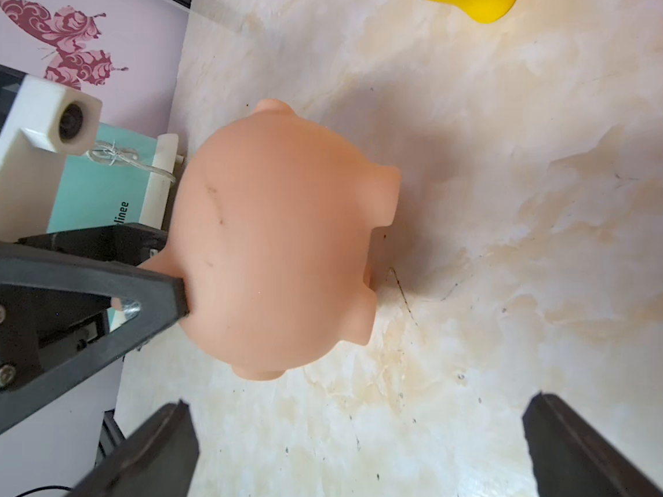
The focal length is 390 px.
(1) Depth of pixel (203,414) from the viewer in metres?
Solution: It's about 0.410 metres away.
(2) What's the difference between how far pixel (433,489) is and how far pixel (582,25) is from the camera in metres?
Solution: Close to 0.039 metres.
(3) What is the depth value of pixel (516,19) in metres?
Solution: Roughly 0.183 metres from the viewpoint.
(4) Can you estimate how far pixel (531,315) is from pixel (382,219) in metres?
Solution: About 0.074 metres.
